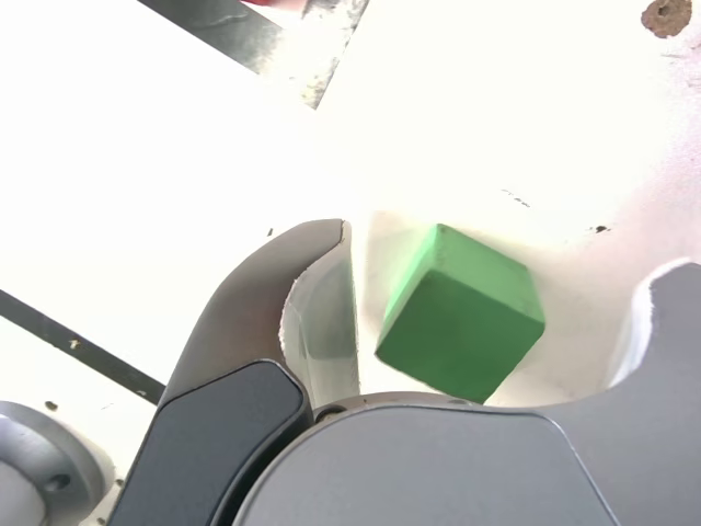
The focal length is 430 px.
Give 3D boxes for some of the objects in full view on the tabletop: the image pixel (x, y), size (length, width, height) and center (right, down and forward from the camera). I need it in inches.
green cube: [464, 313]; [1.7, 1.5, 1.7]; [1.4, 0.5, 5.9] in

